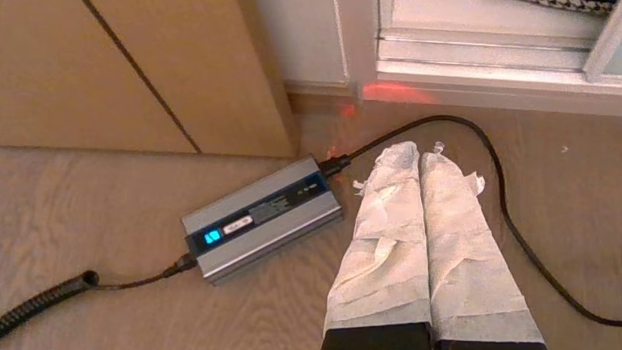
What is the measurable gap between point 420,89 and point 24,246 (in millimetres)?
714

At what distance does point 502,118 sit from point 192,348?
0.626 meters

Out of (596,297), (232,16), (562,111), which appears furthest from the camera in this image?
(562,111)

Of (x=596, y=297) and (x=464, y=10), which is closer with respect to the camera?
(x=596, y=297)

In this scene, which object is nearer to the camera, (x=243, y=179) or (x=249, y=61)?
(x=249, y=61)

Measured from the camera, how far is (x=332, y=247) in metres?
0.771

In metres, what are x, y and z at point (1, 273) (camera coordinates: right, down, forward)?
(-0.497, 0.161, 0.848)

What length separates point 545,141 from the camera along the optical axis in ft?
2.609

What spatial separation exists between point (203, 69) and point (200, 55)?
2.8cm

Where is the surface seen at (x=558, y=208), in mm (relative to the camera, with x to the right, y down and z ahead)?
(397, 53, 743)

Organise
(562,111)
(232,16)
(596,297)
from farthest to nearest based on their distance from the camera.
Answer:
(562,111) → (596,297) → (232,16)

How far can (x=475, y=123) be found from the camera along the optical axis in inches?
32.59

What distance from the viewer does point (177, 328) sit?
75.9 centimetres

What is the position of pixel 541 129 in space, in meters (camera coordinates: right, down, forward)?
(0.397, -0.080, 0.805)

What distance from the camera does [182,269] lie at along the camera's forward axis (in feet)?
2.556

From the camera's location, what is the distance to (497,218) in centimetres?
74.5

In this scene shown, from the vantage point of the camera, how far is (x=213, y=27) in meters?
0.558

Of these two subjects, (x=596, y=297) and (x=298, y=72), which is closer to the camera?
(x=596, y=297)

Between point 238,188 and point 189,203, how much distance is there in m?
0.085

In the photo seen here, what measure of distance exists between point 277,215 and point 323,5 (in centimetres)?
31.1

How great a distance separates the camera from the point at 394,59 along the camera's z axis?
821 millimetres

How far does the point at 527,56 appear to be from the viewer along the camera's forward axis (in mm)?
786

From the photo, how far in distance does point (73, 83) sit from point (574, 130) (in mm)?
777
